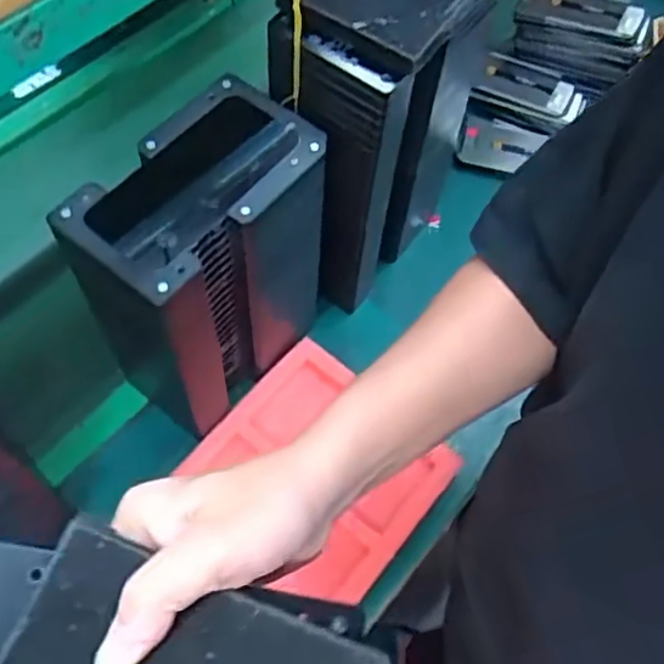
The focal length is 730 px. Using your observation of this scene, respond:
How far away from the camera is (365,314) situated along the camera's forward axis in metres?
0.828

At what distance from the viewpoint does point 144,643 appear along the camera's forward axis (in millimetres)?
295

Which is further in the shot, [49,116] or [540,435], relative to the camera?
[49,116]

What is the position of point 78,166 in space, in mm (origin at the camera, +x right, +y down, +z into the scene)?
(-340, -224, 969)

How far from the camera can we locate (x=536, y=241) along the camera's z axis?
17.20 inches

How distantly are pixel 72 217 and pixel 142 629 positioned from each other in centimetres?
30.9

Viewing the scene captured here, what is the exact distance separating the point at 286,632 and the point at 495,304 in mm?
213

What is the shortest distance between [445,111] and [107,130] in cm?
48.8

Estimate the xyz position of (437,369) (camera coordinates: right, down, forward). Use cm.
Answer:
(5.6, 1.9, 39.0)

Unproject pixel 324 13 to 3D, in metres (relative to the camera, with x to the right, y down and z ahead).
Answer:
(-0.006, -0.235, 0.523)

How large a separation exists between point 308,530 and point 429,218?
599mm

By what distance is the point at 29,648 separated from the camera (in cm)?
29.7

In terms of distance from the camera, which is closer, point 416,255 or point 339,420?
point 339,420

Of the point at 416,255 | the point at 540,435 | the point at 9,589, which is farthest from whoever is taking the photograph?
the point at 416,255

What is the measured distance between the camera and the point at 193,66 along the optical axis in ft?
3.384

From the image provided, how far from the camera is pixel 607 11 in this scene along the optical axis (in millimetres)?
934

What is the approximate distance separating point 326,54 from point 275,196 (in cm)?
11.3

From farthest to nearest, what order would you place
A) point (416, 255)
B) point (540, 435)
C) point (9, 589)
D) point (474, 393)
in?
point (416, 255), point (540, 435), point (474, 393), point (9, 589)

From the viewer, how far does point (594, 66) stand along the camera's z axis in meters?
0.944

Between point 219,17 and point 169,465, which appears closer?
point 169,465

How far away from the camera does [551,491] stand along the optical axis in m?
0.447

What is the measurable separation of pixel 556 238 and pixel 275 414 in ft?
1.305

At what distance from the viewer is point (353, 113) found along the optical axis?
1.790 feet
